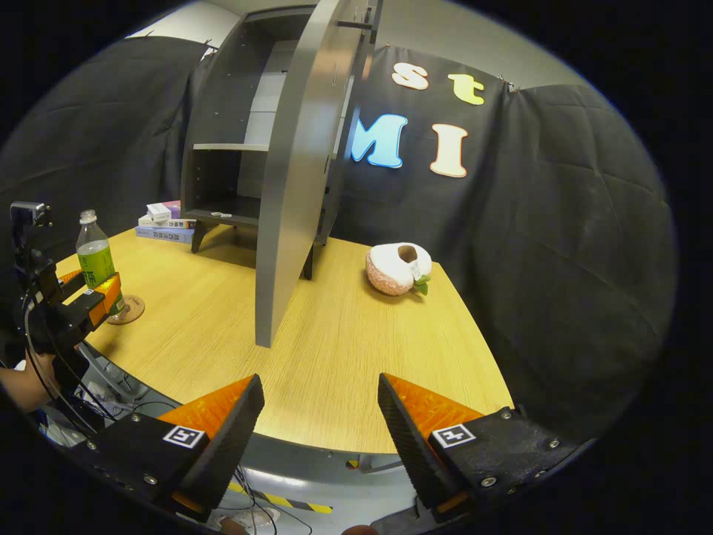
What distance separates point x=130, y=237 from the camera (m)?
I'd say 0.462 meters.
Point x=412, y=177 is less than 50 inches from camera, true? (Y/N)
Y
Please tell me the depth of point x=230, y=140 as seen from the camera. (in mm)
That's 486 millimeters.
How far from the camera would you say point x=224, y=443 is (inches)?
2.3 inches from the camera.
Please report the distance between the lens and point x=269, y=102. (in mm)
Its depth is about 499 millimeters.
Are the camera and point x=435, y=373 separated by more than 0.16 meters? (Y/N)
Y
